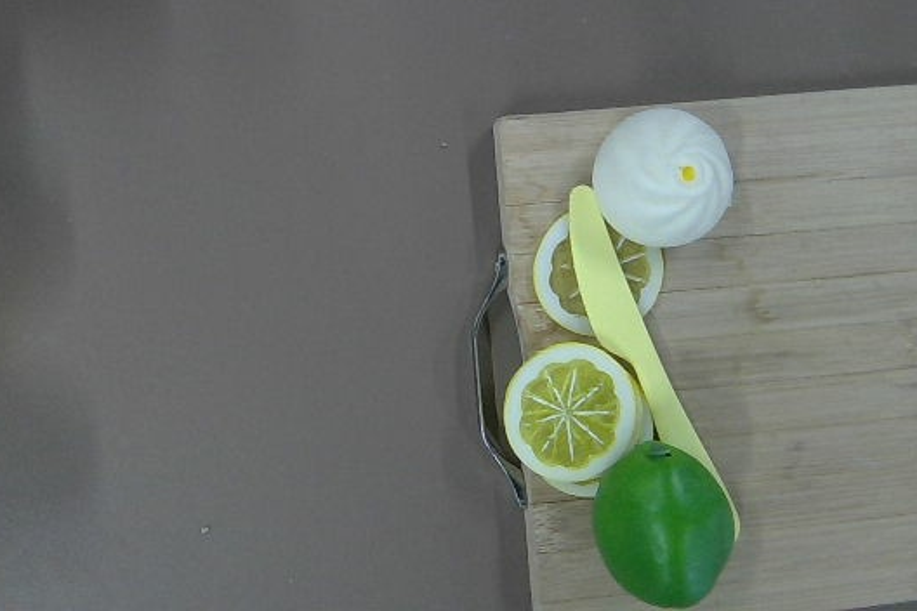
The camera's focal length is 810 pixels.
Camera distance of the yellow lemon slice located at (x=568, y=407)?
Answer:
34.2cm
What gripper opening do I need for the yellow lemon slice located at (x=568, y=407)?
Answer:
6.0cm
